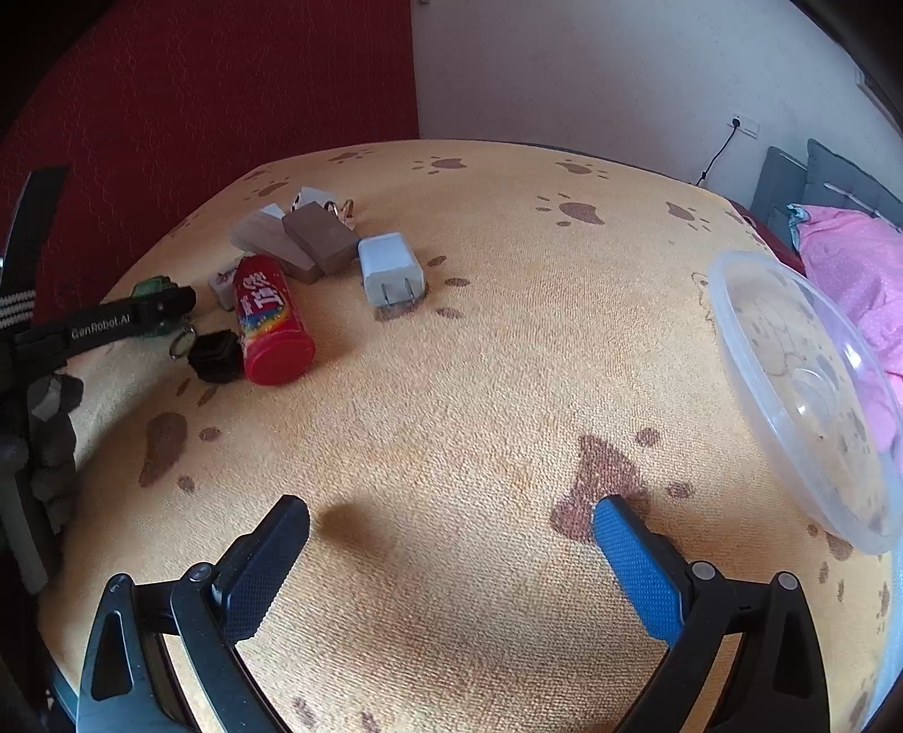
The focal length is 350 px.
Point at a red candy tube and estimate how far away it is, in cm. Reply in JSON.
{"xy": [271, 318], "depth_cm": 14.0}
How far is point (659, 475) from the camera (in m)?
0.12
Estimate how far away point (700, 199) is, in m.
0.31
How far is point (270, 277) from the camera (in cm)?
16.2
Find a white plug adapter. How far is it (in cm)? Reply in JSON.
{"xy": [390, 269], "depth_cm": 16.5}
